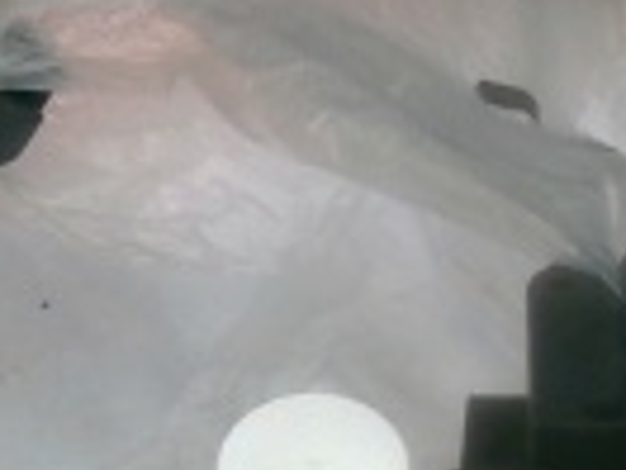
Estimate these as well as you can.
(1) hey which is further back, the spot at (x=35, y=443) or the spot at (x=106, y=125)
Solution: The spot at (x=106, y=125)
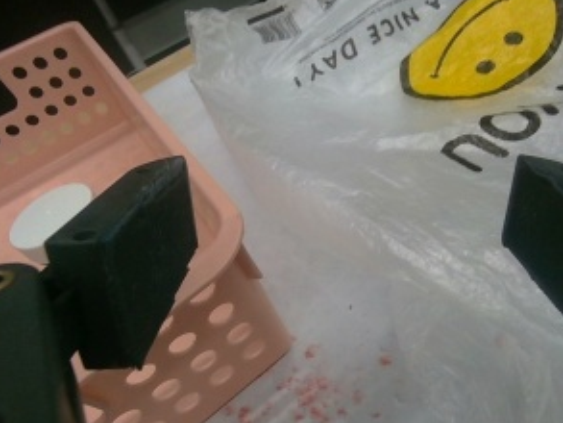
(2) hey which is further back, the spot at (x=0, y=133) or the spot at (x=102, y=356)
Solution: The spot at (x=0, y=133)
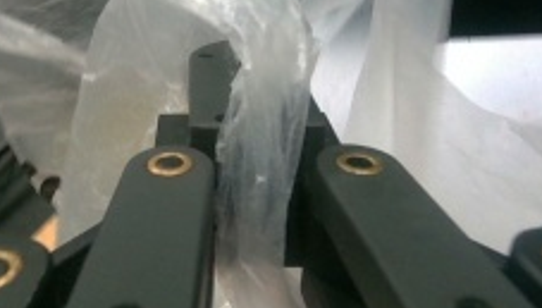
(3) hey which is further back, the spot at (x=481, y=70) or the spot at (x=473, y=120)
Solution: The spot at (x=481, y=70)
